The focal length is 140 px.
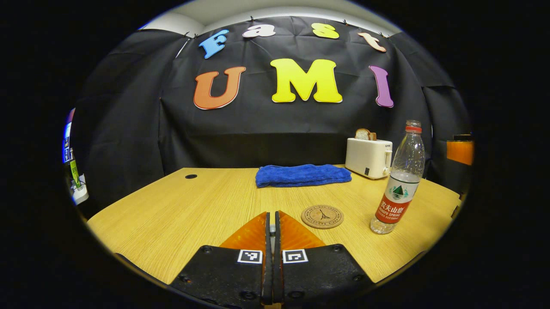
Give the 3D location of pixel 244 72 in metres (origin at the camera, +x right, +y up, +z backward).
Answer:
(-0.148, 0.500, -0.582)

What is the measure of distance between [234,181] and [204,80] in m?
0.663

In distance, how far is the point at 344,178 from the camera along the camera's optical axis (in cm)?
41.0

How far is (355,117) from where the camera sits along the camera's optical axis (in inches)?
21.17

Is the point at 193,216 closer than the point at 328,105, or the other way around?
the point at 193,216

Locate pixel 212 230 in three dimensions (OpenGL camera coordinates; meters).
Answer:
(-0.108, -0.150, -0.197)

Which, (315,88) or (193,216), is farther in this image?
(315,88)

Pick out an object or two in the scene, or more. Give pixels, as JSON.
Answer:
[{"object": "lid knob", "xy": [270, 230]}]

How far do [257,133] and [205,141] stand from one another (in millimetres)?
270

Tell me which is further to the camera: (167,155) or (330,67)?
(167,155)

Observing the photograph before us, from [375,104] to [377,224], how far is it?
2.160 feet

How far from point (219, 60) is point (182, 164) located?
0.739 meters

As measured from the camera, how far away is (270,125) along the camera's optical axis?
582 millimetres

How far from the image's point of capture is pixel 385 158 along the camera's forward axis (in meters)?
0.360

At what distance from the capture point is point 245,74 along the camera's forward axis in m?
0.582

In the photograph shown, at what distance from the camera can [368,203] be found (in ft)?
0.838

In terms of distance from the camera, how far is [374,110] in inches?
20.26

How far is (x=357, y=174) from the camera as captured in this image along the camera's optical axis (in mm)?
472
